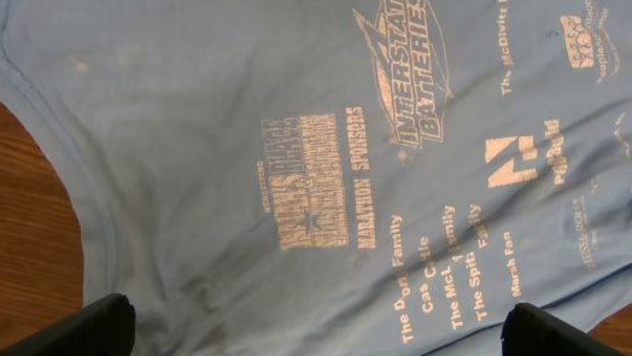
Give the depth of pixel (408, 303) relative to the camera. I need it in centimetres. About 27.8 centimetres from the camera.
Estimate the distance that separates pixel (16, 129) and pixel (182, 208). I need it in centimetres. Best guess: 10.6 centimetres.
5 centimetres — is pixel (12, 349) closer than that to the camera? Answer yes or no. No.
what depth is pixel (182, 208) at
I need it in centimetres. Maybe 25.5 centimetres.
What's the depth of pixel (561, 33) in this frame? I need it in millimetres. Estimated at 291 millimetres.
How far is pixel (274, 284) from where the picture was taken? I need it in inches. 10.3 inches or so.
